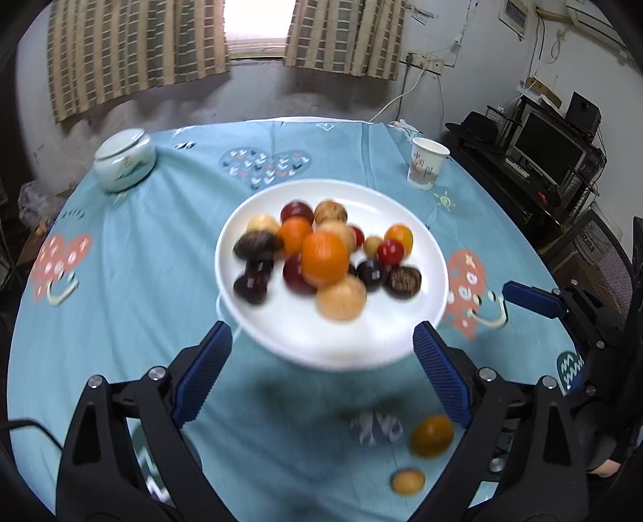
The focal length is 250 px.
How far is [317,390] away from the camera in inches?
7.60

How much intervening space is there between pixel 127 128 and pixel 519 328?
139.2 cm

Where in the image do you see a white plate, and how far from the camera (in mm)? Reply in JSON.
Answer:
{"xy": [281, 321], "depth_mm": 225}

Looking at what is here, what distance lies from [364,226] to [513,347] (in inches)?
10.36

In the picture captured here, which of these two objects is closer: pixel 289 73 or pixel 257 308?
pixel 257 308

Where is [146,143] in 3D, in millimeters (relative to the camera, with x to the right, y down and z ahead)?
(-324, -206, 339)

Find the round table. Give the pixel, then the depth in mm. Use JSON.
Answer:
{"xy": [121, 281], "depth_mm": 223}

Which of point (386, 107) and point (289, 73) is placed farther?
point (386, 107)

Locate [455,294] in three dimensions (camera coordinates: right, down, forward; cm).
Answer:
(16.9, 5.1, 27.8)

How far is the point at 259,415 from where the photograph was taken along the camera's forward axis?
0.172 meters

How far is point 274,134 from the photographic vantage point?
1.546ft

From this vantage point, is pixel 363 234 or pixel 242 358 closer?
pixel 242 358

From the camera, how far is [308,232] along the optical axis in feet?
0.835

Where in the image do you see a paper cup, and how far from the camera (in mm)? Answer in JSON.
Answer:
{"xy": [427, 163], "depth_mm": 382}

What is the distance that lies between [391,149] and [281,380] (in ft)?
1.644

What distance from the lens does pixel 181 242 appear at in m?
0.277

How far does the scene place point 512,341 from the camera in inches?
9.19

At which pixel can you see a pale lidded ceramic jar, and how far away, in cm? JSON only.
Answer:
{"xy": [125, 161], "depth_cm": 30.1}

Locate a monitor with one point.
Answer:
(551, 149)

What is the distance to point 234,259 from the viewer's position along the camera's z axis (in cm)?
24.7

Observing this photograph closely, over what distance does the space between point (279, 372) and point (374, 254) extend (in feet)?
0.533

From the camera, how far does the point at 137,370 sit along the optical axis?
16.8 centimetres
